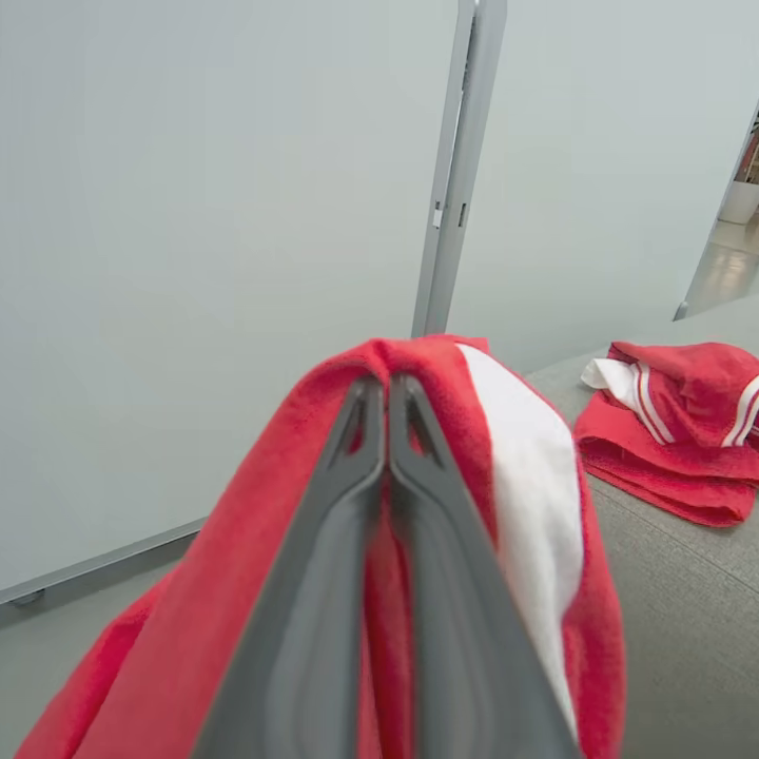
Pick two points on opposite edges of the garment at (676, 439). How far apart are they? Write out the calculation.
Actual span ≈ 15.4 cm
Endpoints: (648, 500), (723, 344)
Span in pixels = √((723 − 648)² + (500 − 344)²) = 173 px
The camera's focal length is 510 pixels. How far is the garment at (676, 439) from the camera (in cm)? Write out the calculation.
Depth = focal length × actual span / span in pixels = 510 × 15.4 / 173 = 45.4 cm
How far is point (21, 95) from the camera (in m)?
0.40
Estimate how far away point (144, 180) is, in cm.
48.1
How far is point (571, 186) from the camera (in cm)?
88.5
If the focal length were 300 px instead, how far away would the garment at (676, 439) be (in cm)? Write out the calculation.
Depth = focal length × actual span / span in pixels = 300 × 15.4 / 173 = 26.7 cm
